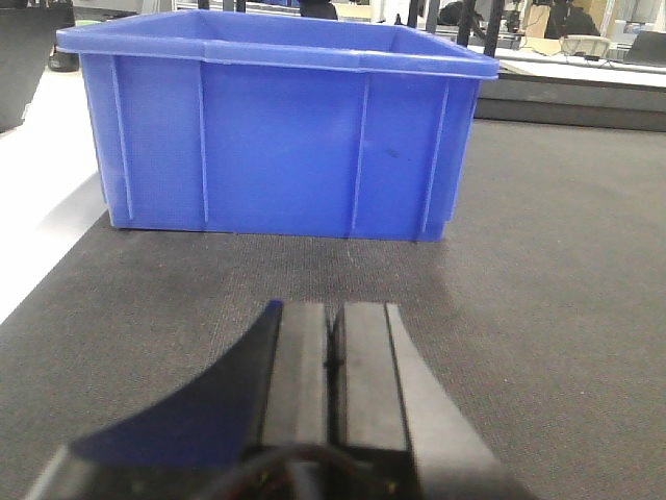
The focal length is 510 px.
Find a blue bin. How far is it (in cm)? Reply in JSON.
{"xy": [282, 136], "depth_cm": 43.8}
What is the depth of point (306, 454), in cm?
6.9
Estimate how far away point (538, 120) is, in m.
1.07
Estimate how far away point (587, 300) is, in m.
0.42
